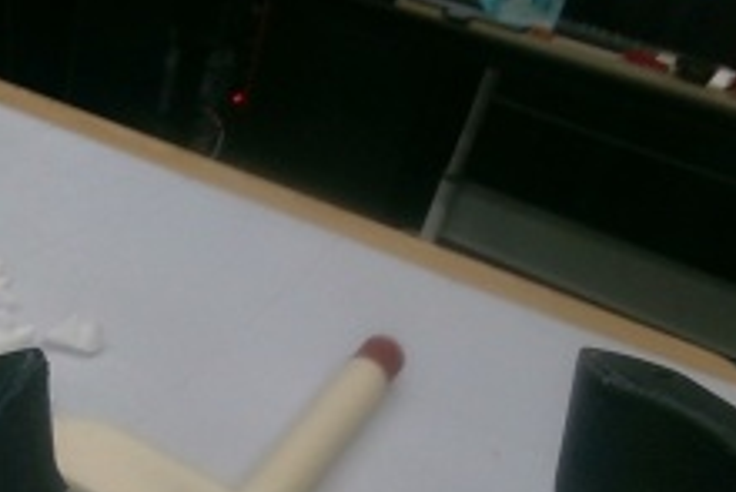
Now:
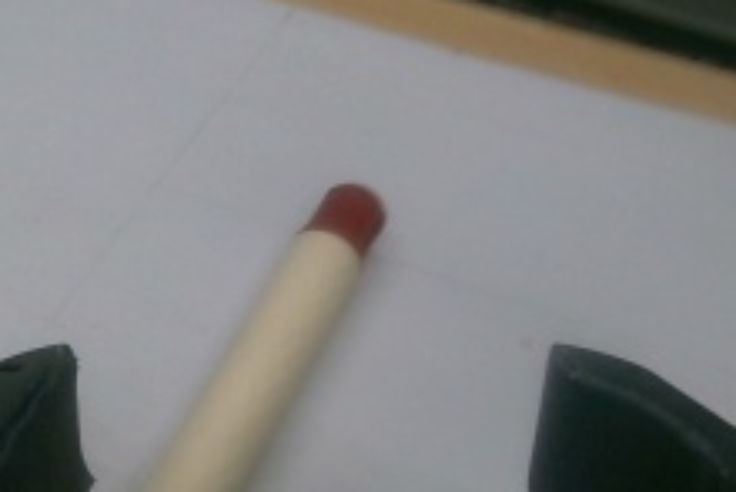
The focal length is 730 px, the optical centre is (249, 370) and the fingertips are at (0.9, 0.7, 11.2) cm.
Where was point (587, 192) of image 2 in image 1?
[542, 373]
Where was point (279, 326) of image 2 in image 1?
[333, 408]
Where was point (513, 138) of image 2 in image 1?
[491, 334]
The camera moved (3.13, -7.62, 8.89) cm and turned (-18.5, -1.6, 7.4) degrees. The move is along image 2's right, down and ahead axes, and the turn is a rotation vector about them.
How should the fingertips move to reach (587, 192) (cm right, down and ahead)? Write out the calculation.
In image 1: (542, 373)
Lens distortion: small
With the camera's turn undone = (542, 373) rotated by (18.5, 1.6, -7.4) degrees = (567, 85)
Parallax in y = 85 - 192 = -107 px
Pixels from centre = 85 - 370 = -285 px
Depth = (focal length · move down - pixels from centre · move ahead) / parallax = (730 · (-7.62) - (-285) · 8.89) / (-107) = (-5562.6 - (-2533.65)) / (-107) = -3028.95 / (-107) = 28.3 cm
Right of the camera = (x - centre x) · depth / focal length = (587 - 249) · 28.3 / 730 = 13.1 cm
Down from the camera = (y - centre y) · depth / focal length = (192 - 370) · 28.3 / 730 = -6.9 cm
Offset = (right, down, depth) - fingertips = (13.1, -6.9, 28.3) - (0.9, 0.7, 11.2) = (12.2, -7.6, 17.1) cm
Would the fingertips close on that exact spot? no
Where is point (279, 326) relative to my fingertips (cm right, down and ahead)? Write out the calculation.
In image 1: (333, 408)
Lens distortion: small
With the camera's turn undone = (333, 408) rotated by (18.5, 1.6, -7.4) degrees = (346, 154)
Parallax in y = 154 - 326 = -172 px
Pixels from centre = 154 - 370 = -216 px
Depth = (focal length · move down - pixels from centre · move ahead) / parallax = (730 · (-7.62) - (-216) · 8.89) / (-172) = (-5562.6 - (-1920.24)) / (-172) = -3642.36 / (-172) = 21.2 cm
Right of the camera = (x - centre x) · depth / focal length = (279 - 249) · 21.2 / 730 = 0.9 cm
Down from the camera = (y - centre y) · depth / focal length = (326 - 370) · 21.2 / 730 = -1.3 cm
Offset = (right, down, depth) - fingertips = (0.9, -1.3, 21.2) - (0.9, 0.7, 11.2) = (0.0, -2.0, 10.0) cm
Would the fingertips close on that exact spot? no
